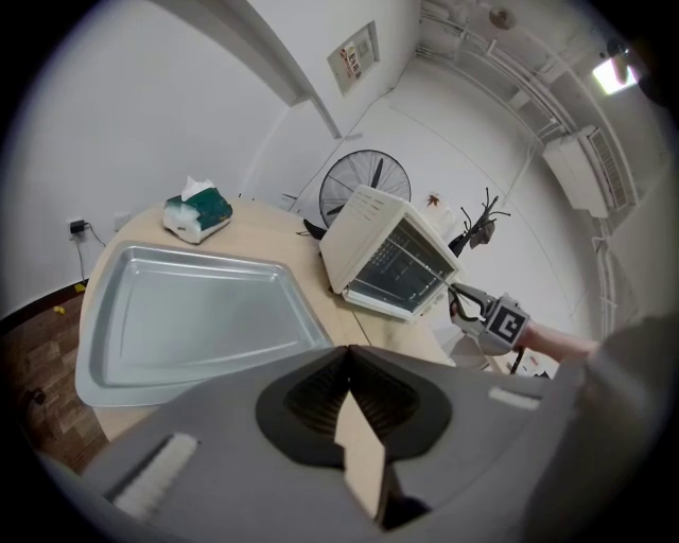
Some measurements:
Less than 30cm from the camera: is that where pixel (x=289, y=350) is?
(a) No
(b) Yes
b
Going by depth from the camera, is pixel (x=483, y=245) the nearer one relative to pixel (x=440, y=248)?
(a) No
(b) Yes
a
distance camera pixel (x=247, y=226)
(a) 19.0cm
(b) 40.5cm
b
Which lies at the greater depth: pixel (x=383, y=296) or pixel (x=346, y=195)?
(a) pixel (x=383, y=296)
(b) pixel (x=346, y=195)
b
